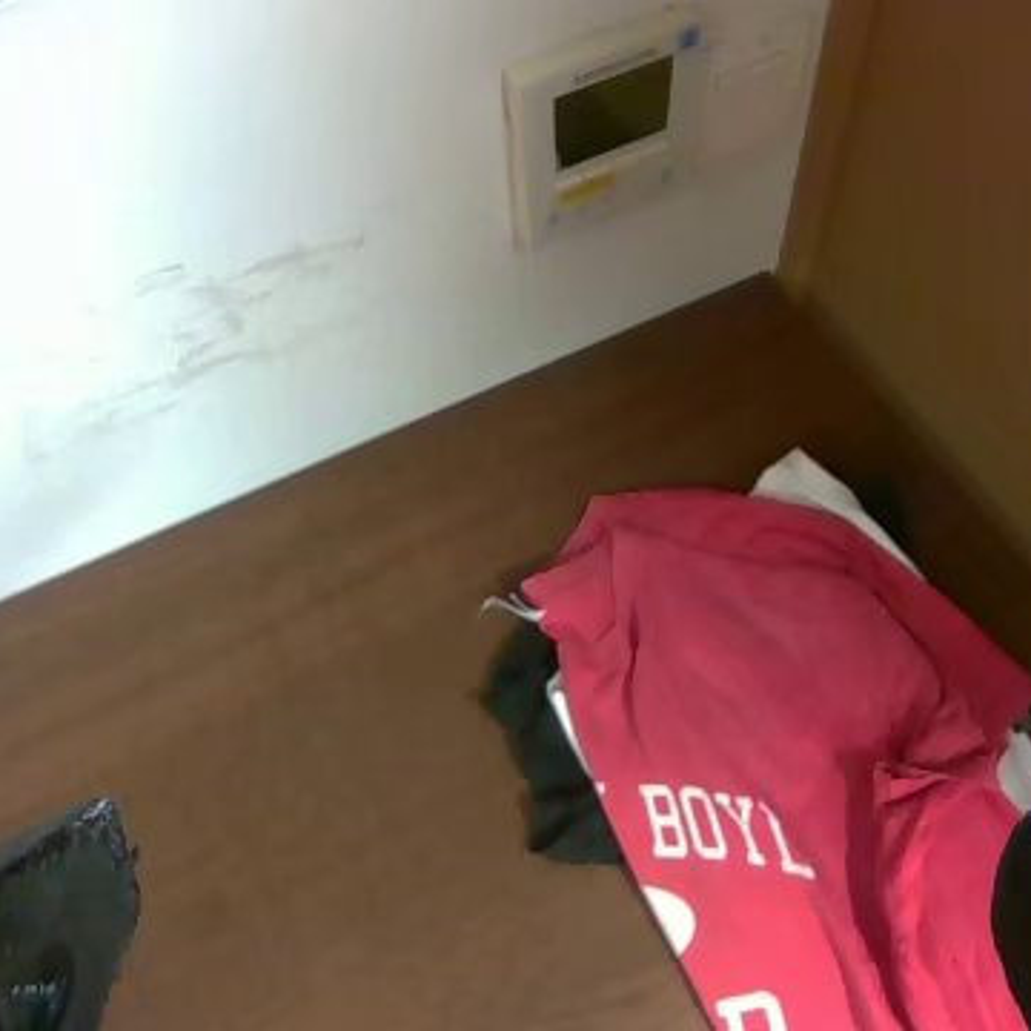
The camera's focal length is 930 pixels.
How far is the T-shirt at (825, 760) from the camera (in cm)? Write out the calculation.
True span: about 23.7 cm
Opposite edges: (588, 760), (995, 760)
Span in pixels = 995 - 588 = 407 px
Distance from the camera = focal length * true span / span in pixels = 930 * 23.7 / 407 = 54.2 cm
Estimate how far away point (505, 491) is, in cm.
68.1
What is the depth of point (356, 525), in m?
0.668
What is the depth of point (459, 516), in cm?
67.1
